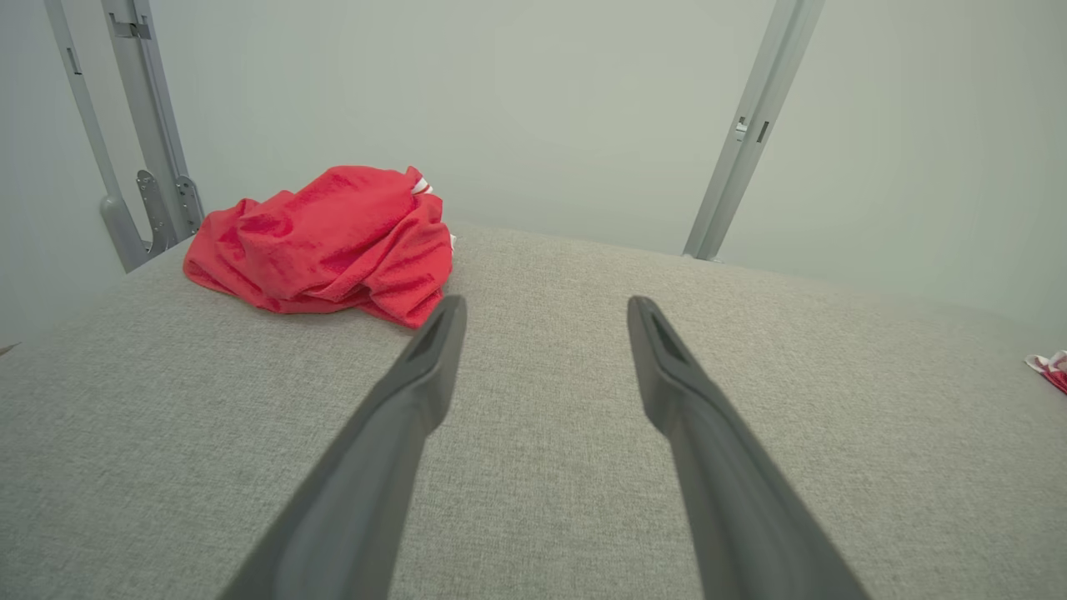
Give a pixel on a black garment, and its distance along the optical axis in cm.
This photo doesn't show any black garment.

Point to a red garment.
x=325, y=242

